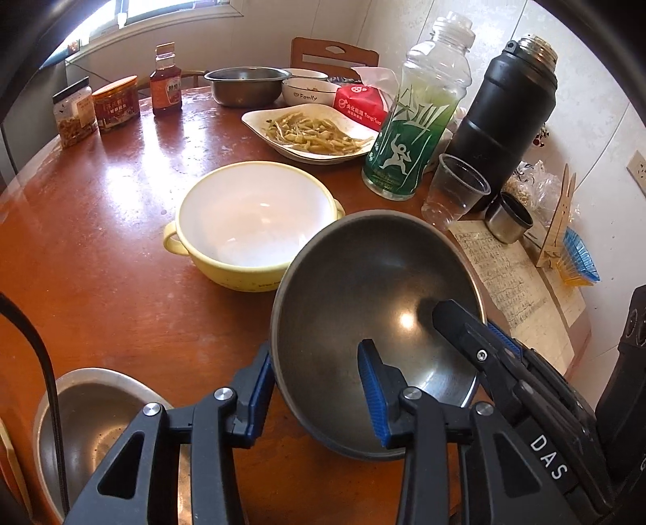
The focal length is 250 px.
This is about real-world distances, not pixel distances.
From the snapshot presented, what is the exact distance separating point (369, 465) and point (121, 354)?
0.185 metres

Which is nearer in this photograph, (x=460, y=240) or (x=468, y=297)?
(x=468, y=297)

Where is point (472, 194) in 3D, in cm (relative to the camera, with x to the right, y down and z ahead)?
(15.2, -8.8, 20.3)

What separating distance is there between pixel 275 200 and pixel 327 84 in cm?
36.5

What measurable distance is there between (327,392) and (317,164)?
0.249 metres

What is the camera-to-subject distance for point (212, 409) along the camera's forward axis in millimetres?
68

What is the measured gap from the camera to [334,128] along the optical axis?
0.326 meters

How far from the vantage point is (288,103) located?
345 mm

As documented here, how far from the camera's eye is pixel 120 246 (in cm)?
17.0

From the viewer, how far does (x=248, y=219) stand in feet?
0.623

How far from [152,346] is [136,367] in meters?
0.020

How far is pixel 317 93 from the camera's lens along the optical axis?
0.313 metres

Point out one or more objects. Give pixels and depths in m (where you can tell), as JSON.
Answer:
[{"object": "steel cup", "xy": [509, 216], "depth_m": 0.250}, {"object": "black flask", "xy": [509, 113]}, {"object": "plastic cup", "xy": [456, 190], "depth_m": 0.211}, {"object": "green bottle", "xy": [416, 121], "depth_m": 0.186}, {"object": "brown table", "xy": [101, 250]}, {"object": "yellow two-handled bowl", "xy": [254, 218], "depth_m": 0.192}]

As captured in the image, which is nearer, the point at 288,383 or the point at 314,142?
the point at 288,383

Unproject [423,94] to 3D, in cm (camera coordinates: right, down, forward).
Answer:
(9.3, -16.9, 16.1)

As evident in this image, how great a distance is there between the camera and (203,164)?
0.806 ft

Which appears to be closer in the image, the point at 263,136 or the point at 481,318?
the point at 481,318

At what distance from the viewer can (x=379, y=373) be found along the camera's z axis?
9.1 cm
